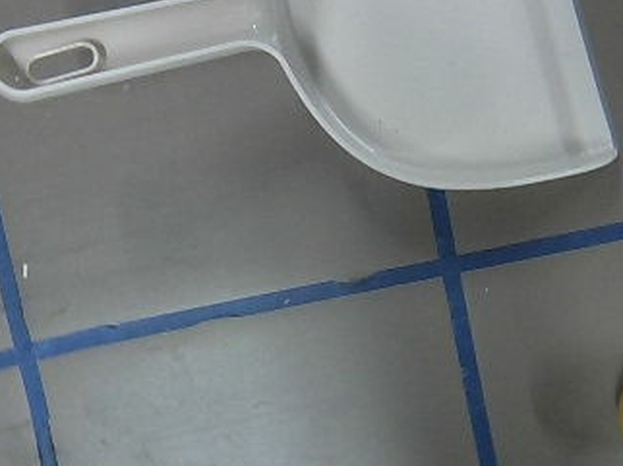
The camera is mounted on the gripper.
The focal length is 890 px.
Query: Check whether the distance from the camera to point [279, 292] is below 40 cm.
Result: no
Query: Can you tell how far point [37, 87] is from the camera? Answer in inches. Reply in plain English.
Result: Point [37, 87] has a depth from the camera of 18 in.
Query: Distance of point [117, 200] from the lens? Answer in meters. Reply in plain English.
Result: Measured from the camera, point [117, 200] is 0.49 m away.
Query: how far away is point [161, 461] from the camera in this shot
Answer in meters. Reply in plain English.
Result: Point [161, 461] is at a depth of 0.48 m.
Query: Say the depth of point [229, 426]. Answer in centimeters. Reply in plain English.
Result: In this image, the depth of point [229, 426] is roughly 48 cm.
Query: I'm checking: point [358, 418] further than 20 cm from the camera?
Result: yes
